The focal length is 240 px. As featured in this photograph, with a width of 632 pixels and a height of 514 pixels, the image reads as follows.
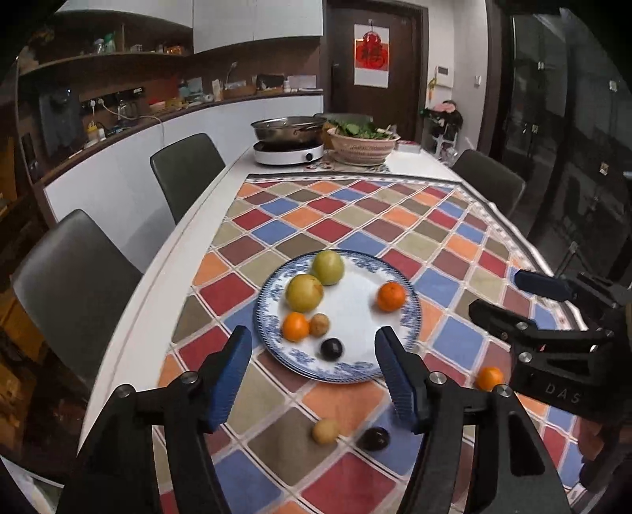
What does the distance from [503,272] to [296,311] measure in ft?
1.308

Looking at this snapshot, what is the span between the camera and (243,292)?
345 mm

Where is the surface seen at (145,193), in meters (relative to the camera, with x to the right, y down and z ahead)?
(-0.790, -0.355, 0.901)

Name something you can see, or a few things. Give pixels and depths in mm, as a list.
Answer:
- steel pot [285,129]: 662 mm
- white induction cooker [287,152]: 694 mm

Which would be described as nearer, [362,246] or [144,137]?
[362,246]

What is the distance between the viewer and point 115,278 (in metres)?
0.563

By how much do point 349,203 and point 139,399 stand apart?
538mm

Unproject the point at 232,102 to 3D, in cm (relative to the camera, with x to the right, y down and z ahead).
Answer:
(-62.7, -129.5, 149.5)

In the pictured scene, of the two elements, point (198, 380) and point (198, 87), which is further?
point (198, 87)

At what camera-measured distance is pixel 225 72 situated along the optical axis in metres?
1.486

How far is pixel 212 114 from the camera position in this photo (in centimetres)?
147.4

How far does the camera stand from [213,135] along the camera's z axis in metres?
1.544

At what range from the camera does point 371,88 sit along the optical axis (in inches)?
69.96

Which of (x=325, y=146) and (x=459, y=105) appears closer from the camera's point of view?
(x=325, y=146)

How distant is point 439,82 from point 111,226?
2.629 meters

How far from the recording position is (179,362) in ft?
0.837

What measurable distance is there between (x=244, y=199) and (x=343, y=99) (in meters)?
1.970

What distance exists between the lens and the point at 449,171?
2.633ft
